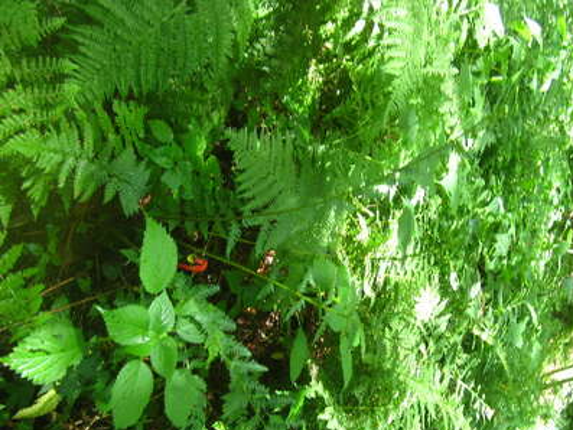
Can I get the width of the fern at pixel (289,191)? Answer in centimetres. Use a full sentence.
The true width of the fern at pixel (289,191) is 19.5 cm.
What's the straight distance from the green leaf at pixel (158,257) over to the fern at pixel (289,191)? Answer in centimetres. Use a full sentence.
The segment joining the green leaf at pixel (158,257) and the fern at pixel (289,191) has a length of 20.4 cm.
Planning a pinch grasp: is the green leaf at pixel (158,257) narrower than the 7 cm finger gap? (yes/no)
yes
How far off is the green leaf at pixel (158,257) from whoever took this picture? Answer in centimetres. Use a full sentence.
The green leaf at pixel (158,257) appears at a camera distance of 105.2 cm.
What is the real-world size of the green leaf at pixel (158,257) at its longest? Answer in centimetres. Use a full sentence.
The longest measurement of the green leaf at pixel (158,257) is around 8.7 cm.
